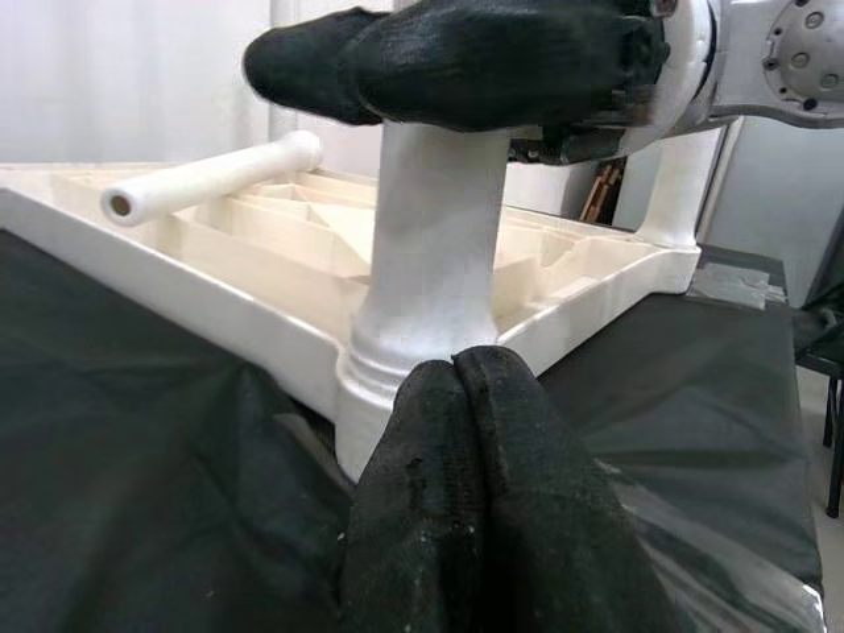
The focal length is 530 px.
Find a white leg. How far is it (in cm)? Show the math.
Pixel: (426, 309)
Endpoints: (370, 292), (491, 316)
Apparent size = sqrt((491 - 370)^2 + (316 - 292)^2) = 123 px
Physical size ≈ 3.8 cm
Distance from the camera = focal length * physical size / apparent size = 530 * 3.8 / 123 = 16.4 cm
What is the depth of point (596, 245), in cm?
39.6
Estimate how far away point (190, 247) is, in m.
0.316
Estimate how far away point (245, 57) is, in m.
0.111
